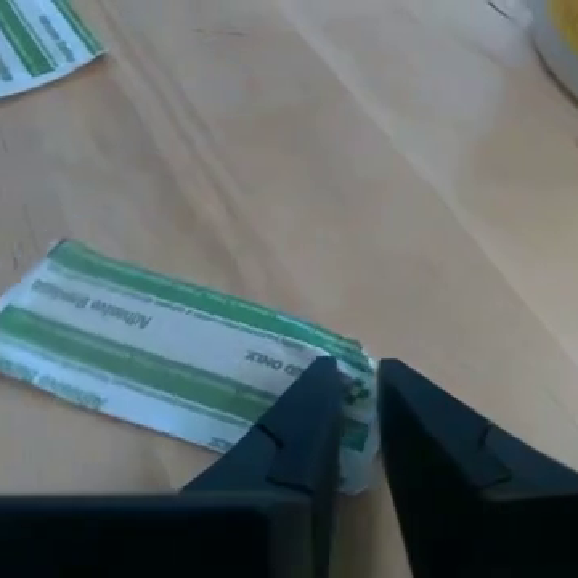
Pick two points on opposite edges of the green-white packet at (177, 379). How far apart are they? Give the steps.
Physical span ≈ 3.3 cm
Endpoints: (160, 430), (209, 289)
Span in the image = √((209 - 160)² + (430 - 289)²) = 149 px
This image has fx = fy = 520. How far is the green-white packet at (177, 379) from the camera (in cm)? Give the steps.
Depth = focal length · physical span / span in the image = 520 · 3.3 / 149 = 11.5 cm
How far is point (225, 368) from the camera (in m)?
0.112
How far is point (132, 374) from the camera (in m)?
0.111
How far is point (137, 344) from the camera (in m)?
0.114
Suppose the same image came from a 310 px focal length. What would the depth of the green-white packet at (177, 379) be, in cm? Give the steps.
Depth = focal length · physical span / span in the image = 310 · 3.3 / 149 = 6.9 cm
